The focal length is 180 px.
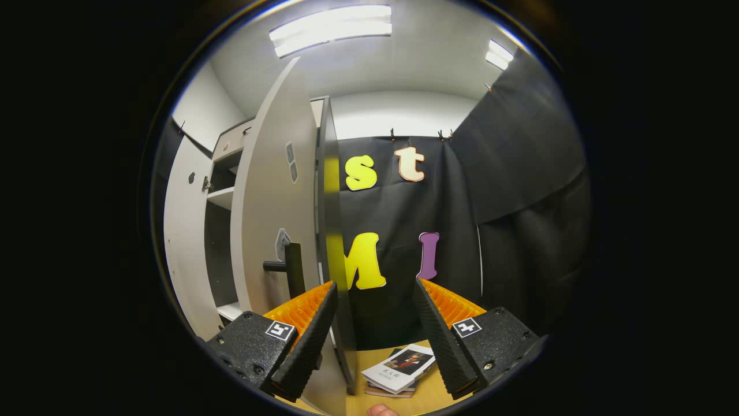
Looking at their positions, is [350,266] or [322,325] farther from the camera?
[350,266]

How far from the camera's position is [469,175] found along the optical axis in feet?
2.75

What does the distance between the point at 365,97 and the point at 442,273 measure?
5.095ft

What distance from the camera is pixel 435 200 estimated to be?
87.3cm

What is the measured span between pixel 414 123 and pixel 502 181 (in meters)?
0.73

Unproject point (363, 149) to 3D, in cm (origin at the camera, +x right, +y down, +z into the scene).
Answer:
(-3.7, -46.1, 91.3)

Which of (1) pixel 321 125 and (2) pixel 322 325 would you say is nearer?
(2) pixel 322 325

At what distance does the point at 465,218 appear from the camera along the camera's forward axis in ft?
2.79

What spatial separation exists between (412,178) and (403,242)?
1.265ft

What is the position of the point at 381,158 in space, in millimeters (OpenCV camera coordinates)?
(64, -400, 918)

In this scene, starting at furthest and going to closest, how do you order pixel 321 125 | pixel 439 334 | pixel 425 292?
pixel 321 125 > pixel 425 292 > pixel 439 334

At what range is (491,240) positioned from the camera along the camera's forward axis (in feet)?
2.40

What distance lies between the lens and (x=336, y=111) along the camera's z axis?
1.02 m

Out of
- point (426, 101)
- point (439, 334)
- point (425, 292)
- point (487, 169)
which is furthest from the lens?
point (426, 101)

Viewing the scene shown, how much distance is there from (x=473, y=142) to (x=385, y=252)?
2.756ft

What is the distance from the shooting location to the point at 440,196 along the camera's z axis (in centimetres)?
88.6

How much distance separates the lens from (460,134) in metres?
0.81

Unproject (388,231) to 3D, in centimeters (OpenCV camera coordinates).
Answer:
(9.1, 5.5, 84.2)

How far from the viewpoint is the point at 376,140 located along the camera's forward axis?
0.93 meters

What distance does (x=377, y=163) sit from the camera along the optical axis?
35.84 inches

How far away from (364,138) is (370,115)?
29.4 centimetres

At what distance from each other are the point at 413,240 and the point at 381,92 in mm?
1444
